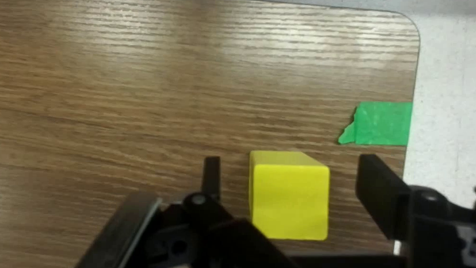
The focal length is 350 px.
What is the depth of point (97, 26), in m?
0.203
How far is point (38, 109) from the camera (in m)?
0.207
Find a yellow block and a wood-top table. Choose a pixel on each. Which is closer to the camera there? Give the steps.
Yellow block: pixel (290, 202), depth ≈ 15.2 cm
Wood-top table: pixel (115, 84), depth ≈ 20.5 cm
Compare the depths: 15.2 < 20.5
Closer: yellow block
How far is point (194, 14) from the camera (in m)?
0.201
